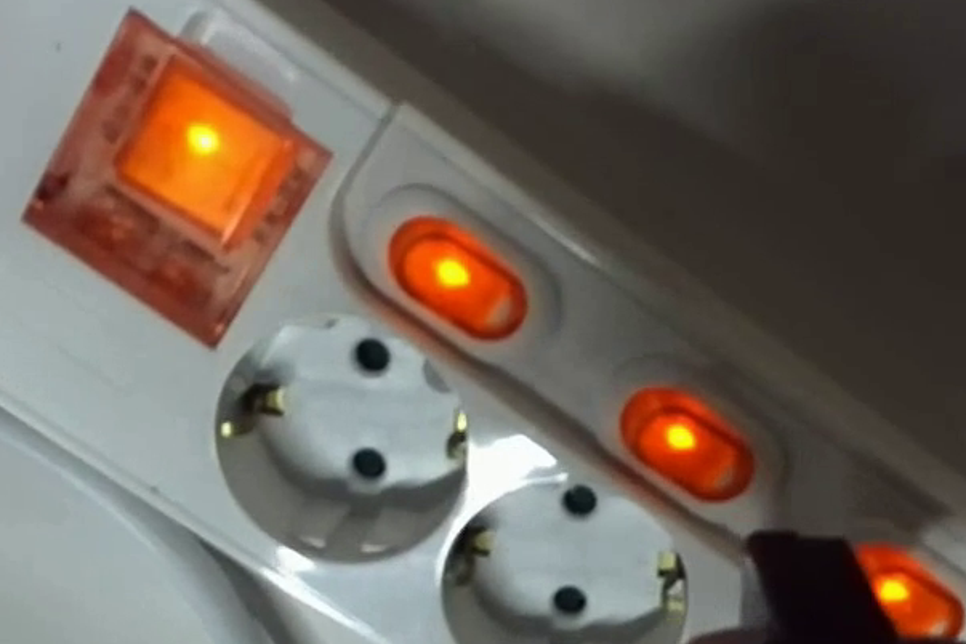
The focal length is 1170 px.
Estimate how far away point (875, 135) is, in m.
0.192
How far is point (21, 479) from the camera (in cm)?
22.7
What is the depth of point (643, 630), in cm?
20.1
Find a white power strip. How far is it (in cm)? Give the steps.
Position in the image: (362, 434)
Endpoints: (339, 628), (628, 234)
Span in the image = √((628 - 339)² + (628 - 234)²) = 489 px
Physical span ≈ 7.7 cm
Depth = focal length · physical span / span in the image = 1170 · 7.7 / 489 = 18.4 cm
